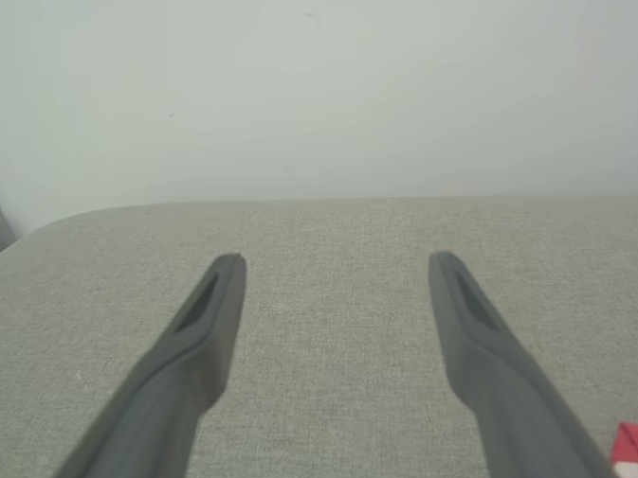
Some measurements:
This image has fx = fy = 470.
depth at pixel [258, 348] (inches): 11
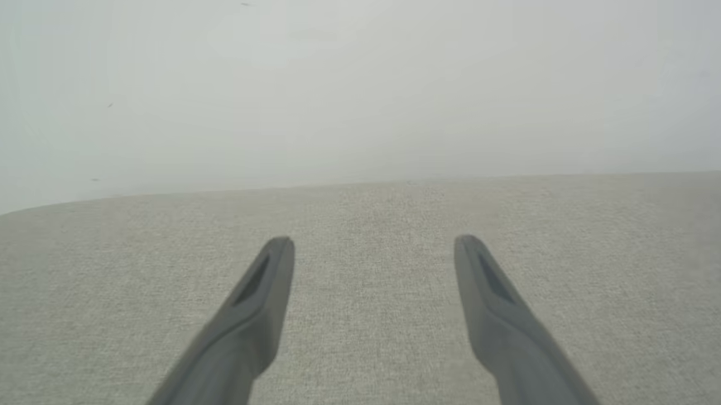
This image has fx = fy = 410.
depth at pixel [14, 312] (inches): 11
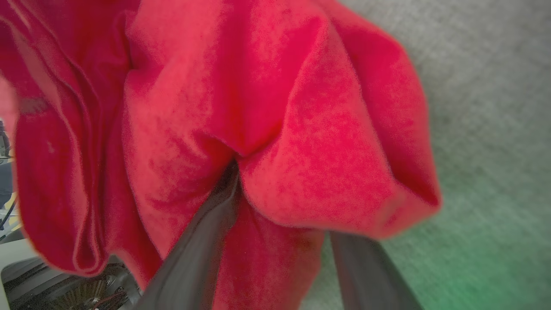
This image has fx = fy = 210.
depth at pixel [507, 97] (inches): 2
